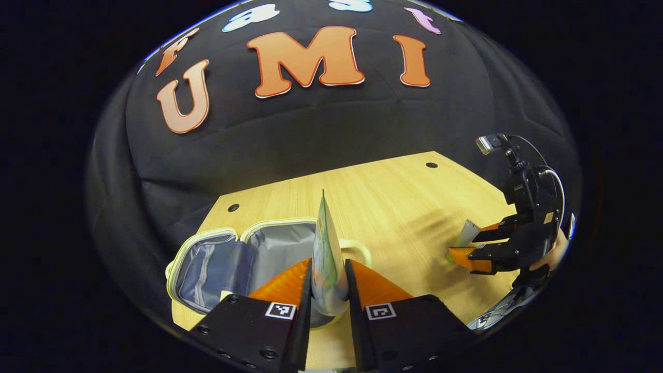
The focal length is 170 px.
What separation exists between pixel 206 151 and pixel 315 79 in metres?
0.52

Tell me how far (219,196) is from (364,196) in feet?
2.19

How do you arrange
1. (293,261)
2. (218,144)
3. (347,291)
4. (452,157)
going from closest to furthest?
(347,291)
(293,261)
(218,144)
(452,157)

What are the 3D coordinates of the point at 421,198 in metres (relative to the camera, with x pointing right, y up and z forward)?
(0.299, -0.033, 0.486)

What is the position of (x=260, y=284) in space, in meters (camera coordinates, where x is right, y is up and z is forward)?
(-0.160, -0.247, 0.295)

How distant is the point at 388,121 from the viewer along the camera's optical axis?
60.3 centimetres

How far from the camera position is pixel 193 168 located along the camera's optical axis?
1.801ft

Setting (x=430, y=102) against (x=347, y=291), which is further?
(x=430, y=102)

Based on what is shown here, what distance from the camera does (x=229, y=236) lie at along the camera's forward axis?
15.49 inches

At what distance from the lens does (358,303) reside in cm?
7.3

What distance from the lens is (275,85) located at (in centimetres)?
42.5

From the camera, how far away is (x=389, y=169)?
0.67 metres

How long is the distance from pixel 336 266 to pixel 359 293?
2.7 cm

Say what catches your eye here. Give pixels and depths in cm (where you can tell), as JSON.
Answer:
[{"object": "colourful tube", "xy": [325, 259], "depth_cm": 10.2}, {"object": "open suitcase", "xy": [228, 259]}]

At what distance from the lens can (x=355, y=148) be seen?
2.168 ft

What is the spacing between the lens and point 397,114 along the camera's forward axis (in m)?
0.59

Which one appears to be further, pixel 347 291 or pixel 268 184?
pixel 268 184

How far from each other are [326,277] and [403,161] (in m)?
0.74
